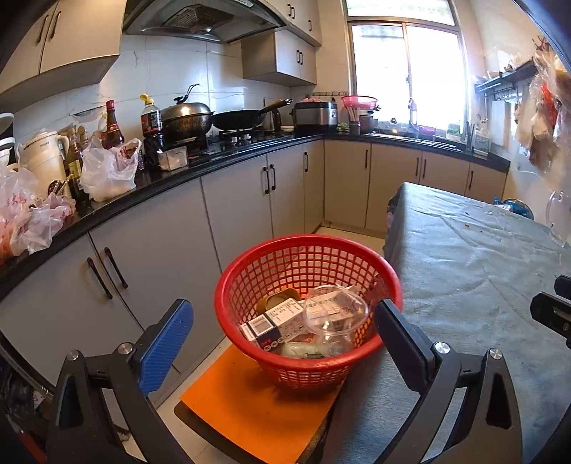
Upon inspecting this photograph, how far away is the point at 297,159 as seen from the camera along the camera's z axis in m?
1.203

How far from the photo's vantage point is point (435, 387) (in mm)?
42

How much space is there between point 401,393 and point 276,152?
3.396ft

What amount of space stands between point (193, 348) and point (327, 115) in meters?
1.635

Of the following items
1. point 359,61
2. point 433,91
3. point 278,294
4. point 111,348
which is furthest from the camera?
point 359,61

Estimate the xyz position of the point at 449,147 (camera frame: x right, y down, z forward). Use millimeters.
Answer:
(1142, -624, 1092)

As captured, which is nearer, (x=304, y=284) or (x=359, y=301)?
(x=359, y=301)

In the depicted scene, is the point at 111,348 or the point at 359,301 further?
the point at 111,348

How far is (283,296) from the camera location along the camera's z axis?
319 millimetres

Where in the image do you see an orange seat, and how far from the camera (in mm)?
[250, 403], 258 mm

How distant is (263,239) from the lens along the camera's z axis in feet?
3.532

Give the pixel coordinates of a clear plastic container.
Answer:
(335, 311)

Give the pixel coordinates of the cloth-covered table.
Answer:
(482,286)

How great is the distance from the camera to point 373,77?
151.7 centimetres

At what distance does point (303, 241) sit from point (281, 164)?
83.6 centimetres

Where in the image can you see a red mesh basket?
[228,286]

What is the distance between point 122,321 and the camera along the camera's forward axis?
46.8 cm

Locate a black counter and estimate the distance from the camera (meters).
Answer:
(171, 178), 0.546 meters

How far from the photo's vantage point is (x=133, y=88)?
2.255 ft

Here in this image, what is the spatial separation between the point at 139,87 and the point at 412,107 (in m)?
1.817

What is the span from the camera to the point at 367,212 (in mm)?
1590

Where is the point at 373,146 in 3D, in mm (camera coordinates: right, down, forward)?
(616, -633, 1333)
